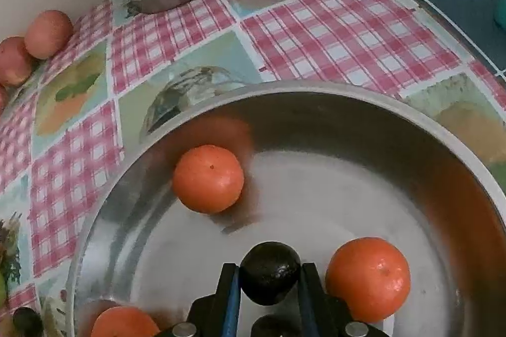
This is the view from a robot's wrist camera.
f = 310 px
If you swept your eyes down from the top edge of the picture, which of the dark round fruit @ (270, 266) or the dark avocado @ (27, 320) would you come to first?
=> The dark round fruit
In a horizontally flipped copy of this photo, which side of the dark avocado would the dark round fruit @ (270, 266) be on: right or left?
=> Left
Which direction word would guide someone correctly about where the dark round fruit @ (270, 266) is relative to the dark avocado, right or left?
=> Right
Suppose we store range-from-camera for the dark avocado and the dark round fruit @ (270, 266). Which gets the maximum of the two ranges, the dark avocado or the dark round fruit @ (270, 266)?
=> The dark avocado
